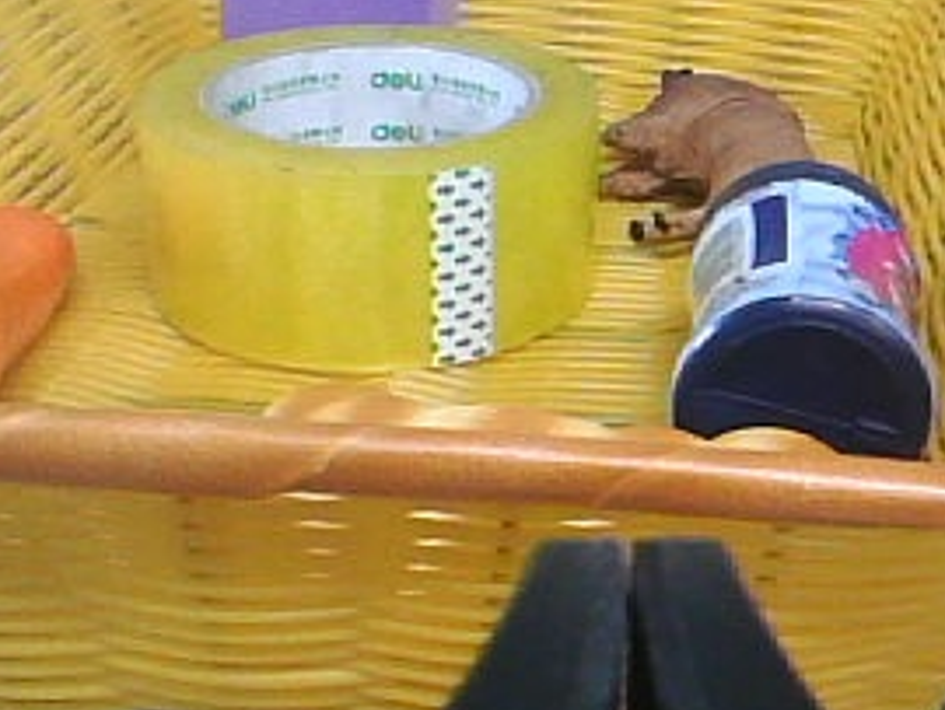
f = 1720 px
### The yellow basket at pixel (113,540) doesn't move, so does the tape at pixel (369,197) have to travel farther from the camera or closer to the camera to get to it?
Closer

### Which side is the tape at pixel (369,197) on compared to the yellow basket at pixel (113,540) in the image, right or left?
Right

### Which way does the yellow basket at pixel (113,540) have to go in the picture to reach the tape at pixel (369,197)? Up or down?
Up

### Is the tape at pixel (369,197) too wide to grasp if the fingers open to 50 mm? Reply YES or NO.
YES

